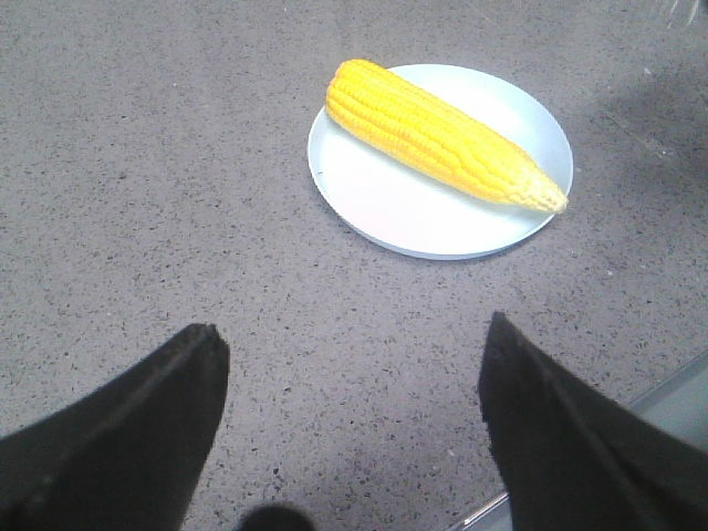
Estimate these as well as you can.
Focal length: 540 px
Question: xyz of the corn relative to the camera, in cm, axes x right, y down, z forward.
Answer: (2.4, -8.6, 36.4)

